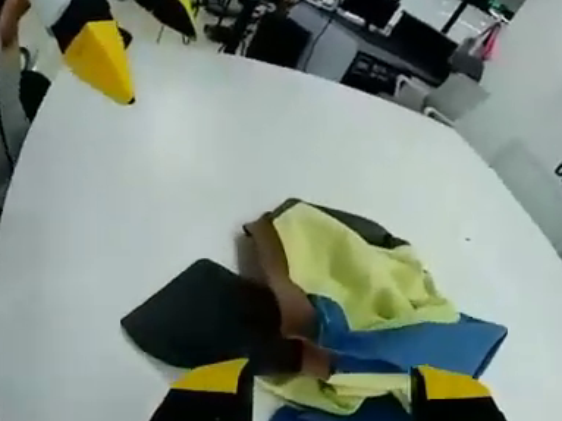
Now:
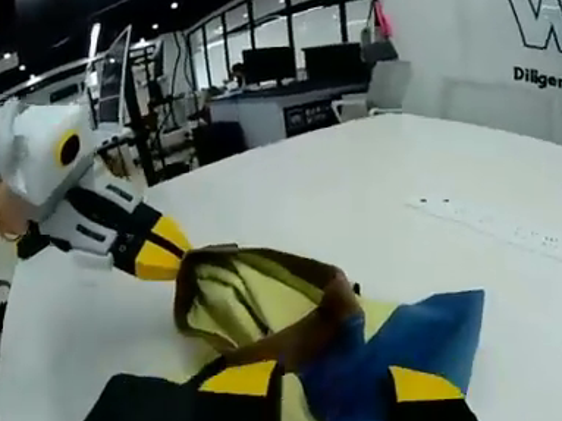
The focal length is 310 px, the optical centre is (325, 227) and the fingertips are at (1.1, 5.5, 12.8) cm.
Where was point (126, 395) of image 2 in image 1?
[198, 284]
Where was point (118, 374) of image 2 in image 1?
[203, 260]
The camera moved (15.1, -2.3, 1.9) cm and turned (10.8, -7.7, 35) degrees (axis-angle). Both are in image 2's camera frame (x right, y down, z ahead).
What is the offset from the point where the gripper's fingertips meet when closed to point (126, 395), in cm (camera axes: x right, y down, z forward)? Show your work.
Same point in image 1: (198, 284)
Lens distortion: too large to triangulate
Estimated depth: about 17.2 cm
Right of the camera: about -15.0 cm
Down from the camera: about 12.7 cm
Offset = (right, down, depth) - fingertips = (-15.0, 12.7, 17.2) - (1.1, 5.5, 12.8) = (-16.1, 7.2, 4.4) cm
If I closed now, would that point be between the fingertips? no
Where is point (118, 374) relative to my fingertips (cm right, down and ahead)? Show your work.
Same point in image 1: (203, 260)
Lens distortion: too large to triangulate
Estimated depth: about 19.0 cm
Right of the camera: about -17.0 cm
Down from the camera: about 12.1 cm
Offset = (right, down, depth) - fingertips = (-17.0, 12.1, 19.0) - (1.1, 5.5, 12.8) = (-18.1, 6.6, 6.2) cm
If I closed now, would that point be between the fingertips? no
